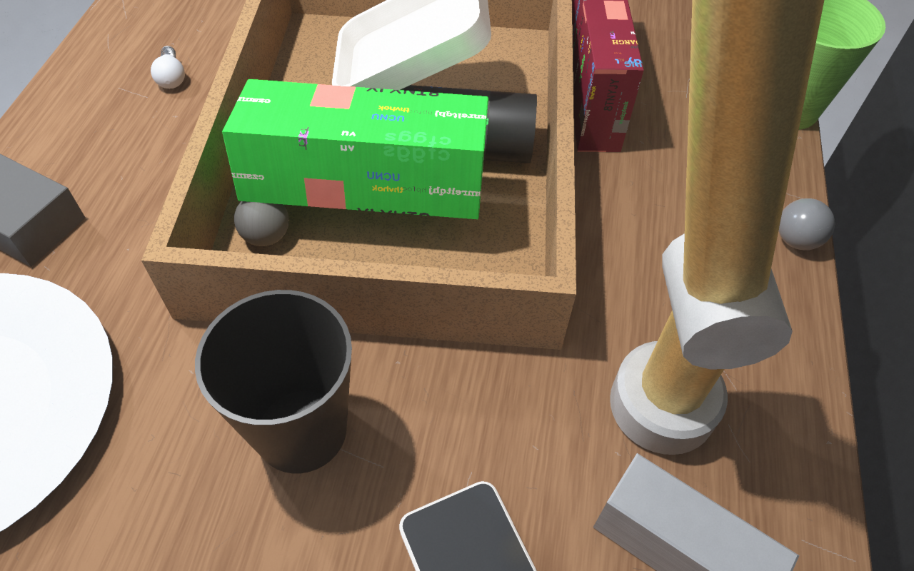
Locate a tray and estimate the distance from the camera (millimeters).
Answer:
(405, 36), 657 millimeters

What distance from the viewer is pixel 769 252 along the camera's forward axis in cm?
36.6

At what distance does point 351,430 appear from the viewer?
0.528m

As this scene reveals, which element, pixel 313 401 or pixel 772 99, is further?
pixel 313 401

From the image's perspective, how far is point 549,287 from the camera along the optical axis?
1.675ft

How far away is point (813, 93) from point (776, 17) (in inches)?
18.89

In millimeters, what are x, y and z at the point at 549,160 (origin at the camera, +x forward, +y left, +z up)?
(649, -80, 108)

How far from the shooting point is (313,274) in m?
0.513

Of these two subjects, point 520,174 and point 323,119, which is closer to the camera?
point 323,119

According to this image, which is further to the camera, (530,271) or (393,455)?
(530,271)

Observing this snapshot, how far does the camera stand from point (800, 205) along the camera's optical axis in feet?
1.990

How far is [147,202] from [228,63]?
13.8cm

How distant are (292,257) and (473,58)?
34.5 centimetres

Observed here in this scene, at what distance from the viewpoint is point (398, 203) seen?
577 mm

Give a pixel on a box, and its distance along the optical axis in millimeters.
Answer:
[603,73], 617 millimeters

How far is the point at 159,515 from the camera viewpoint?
490 millimetres

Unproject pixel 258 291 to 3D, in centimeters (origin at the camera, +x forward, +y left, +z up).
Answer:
(53.6, 14.3, -0.4)

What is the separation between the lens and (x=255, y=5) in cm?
68.4

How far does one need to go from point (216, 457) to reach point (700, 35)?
1.342ft
